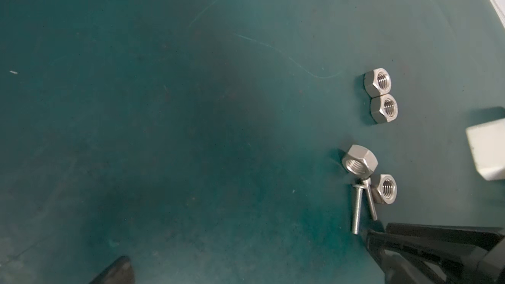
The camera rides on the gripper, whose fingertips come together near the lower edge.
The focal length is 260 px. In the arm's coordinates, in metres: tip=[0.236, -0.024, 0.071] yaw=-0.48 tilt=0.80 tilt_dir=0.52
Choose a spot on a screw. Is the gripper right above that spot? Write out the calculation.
Screw: pixel (359, 188)
Going straight down, the gripper lands at: (201, 240)
Offset right in the image ≈ 0.130 m
Offset up in the image ≈ 0.026 m
Image right, in the arm's axes = (cos(yaw), sin(yaw)) = (cos(-0.48), sin(-0.48)) = (0.887, -0.462)
Image up, in the arm's axes = (-sin(yaw), cos(yaw)) = (0.462, 0.887)
Move = offset right * image right + offset up * image up = 0.130 * (0.887, -0.462) + 0.026 * (0.462, 0.887) = (0.127, -0.037) m
Goal = tip + move = (0.236, -0.024) + (0.127, -0.037) = (0.363, -0.061) m
Distance to move = sqrt(0.127^2 + (-0.037)^2) = 0.132 m
Lined up (within 0.02 m)? 0.132 >= 0.02, so no
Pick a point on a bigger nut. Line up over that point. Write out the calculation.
Bigger nut: pixel (359, 161)
Going straight down, the gripper lands at: (201, 240)
Offset right in the image ≈ 0.115 m
Offset up in the image ≈ 0.045 m
Image right, in the arm's axes = (cos(yaw), sin(yaw)) = (cos(-0.48), sin(-0.48)) = (0.887, -0.462)
Image up, in the arm's axes = (-sin(yaw), cos(yaw)) = (0.462, 0.887)
Move = offset right * image right + offset up * image up = 0.115 * (0.887, -0.462) + 0.045 * (0.462, 0.887) = (0.123, -0.013) m
Goal = tip + move = (0.236, -0.024) + (0.123, -0.013) = (0.359, -0.037) m
Distance to move = sqrt(0.123^2 + (-0.013)^2) = 0.124 m
Already lined up (within 0.02 m)? 0.124 >= 0.02, so no
